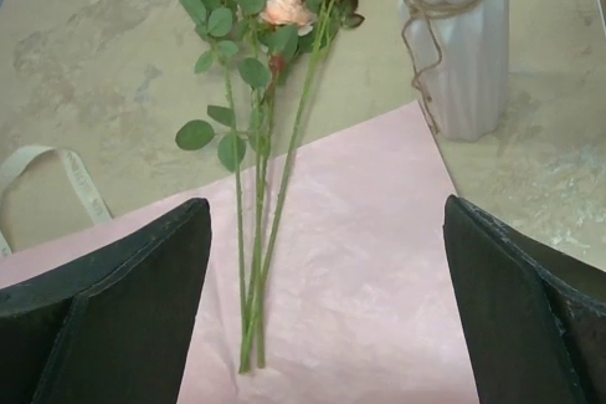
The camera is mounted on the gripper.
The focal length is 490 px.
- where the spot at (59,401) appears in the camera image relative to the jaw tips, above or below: Below.
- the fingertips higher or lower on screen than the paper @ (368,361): Higher.
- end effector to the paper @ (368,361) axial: 57 mm.
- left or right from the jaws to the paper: Right.
